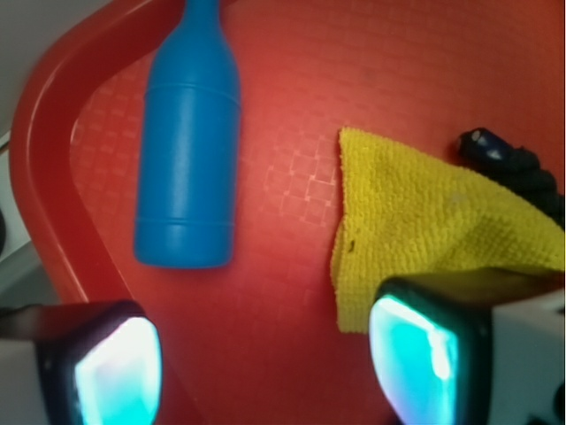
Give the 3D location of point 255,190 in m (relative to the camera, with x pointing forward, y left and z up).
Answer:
(0.116, 0.005, 0.010)

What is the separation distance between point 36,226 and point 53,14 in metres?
0.09

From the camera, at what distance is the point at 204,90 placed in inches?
3.85

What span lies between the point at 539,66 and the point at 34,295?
256 mm

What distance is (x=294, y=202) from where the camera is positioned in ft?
0.38

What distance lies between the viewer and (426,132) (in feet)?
0.37

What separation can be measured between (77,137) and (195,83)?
6.4 cm

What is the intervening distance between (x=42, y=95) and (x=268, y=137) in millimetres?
96

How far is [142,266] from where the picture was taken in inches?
4.64

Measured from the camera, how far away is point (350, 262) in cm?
10.2

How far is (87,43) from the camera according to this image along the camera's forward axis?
113 mm

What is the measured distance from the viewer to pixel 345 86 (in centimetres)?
11.7

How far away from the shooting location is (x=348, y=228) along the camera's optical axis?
10.6 centimetres

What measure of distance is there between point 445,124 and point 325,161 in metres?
0.05

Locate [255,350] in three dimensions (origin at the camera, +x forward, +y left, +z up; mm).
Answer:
(114, 5, -52)

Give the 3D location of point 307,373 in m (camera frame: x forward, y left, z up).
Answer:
(0.112, -0.015, -0.061)

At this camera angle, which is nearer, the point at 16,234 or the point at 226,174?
the point at 226,174

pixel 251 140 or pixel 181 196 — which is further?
pixel 251 140

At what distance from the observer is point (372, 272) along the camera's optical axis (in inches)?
3.83

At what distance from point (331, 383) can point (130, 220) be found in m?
0.10
